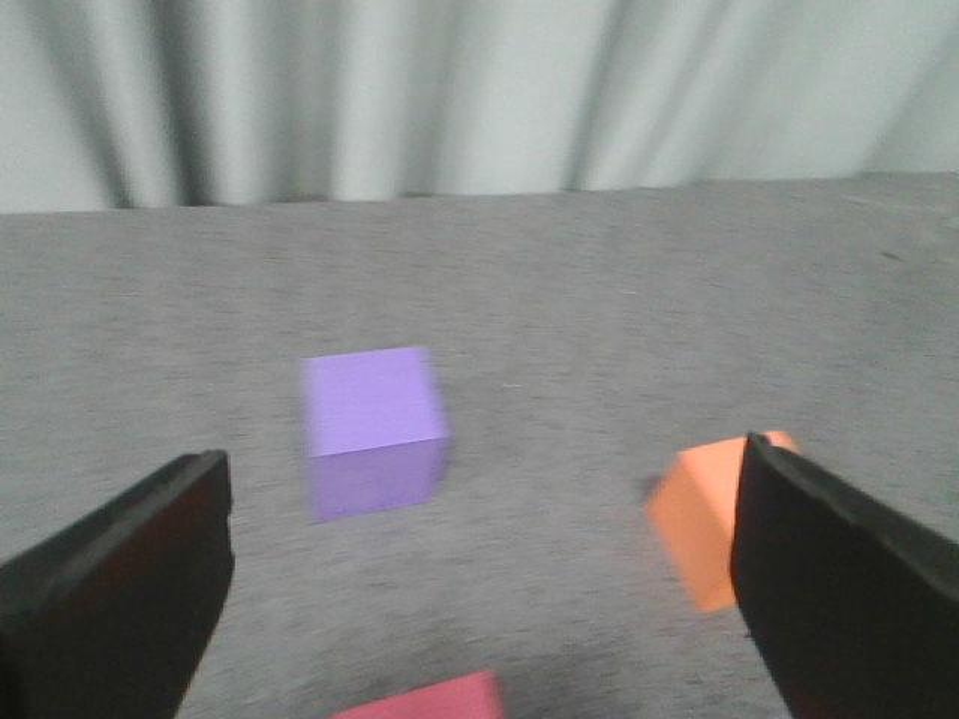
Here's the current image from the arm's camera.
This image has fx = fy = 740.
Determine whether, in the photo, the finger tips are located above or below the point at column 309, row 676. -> The finger tips appear above the point at column 309, row 676 in the photo.
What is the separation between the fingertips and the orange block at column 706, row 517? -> The orange block at column 706, row 517 is located 10.8 inches from the end effector's fingertips.
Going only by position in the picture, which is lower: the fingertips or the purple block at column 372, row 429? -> In the picture, the fingertips appear lower than the purple block at column 372, row 429.
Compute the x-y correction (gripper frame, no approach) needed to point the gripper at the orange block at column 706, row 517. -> To line the gripper up with the orange block at column 706, row 517 in its own frame, it should move 4.5 inches to the right and 5.5 inches down.
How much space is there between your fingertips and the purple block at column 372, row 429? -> The purple block at column 372, row 429 is located 9.4 inches from the end effector's fingertips.
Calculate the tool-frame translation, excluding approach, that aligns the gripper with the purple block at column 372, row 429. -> To line the gripper up with the purple block at column 372, row 429 in its own frame, it should move 1.9 inches to the left and 3.7 inches down.
